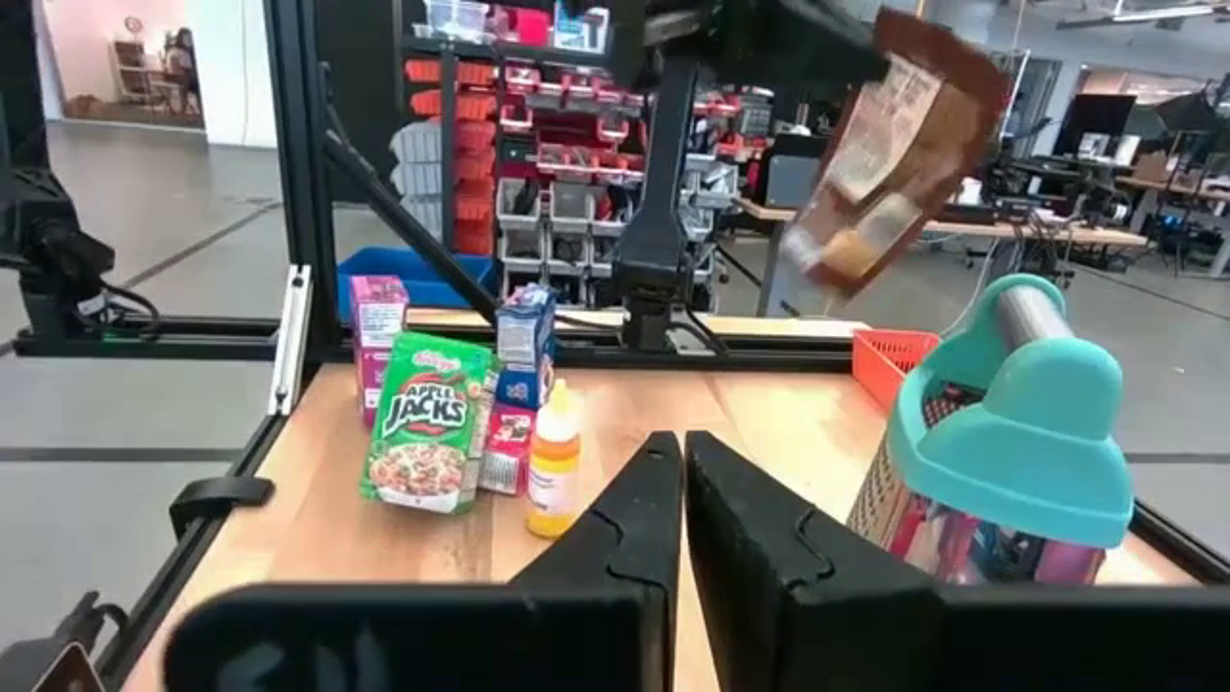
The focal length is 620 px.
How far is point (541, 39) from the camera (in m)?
2.160
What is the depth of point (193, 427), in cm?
198.3
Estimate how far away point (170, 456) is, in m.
1.805
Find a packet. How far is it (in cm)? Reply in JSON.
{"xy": [429, 431], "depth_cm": 43.8}
